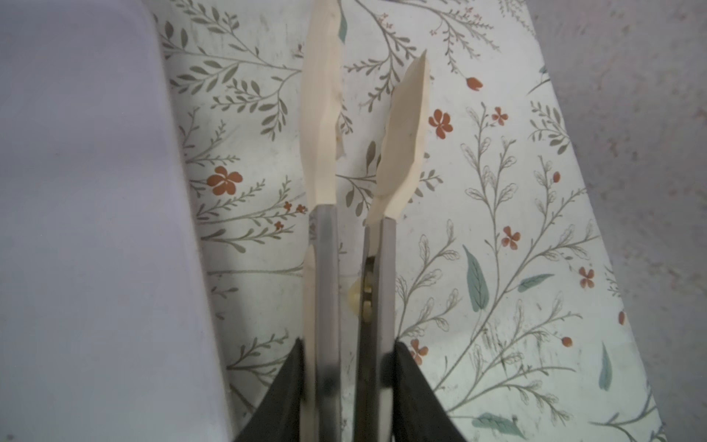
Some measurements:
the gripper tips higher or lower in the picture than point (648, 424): Higher
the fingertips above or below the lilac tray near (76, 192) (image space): Below
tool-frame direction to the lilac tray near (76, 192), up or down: Up
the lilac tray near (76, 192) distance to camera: 104 millimeters
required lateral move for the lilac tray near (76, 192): Left
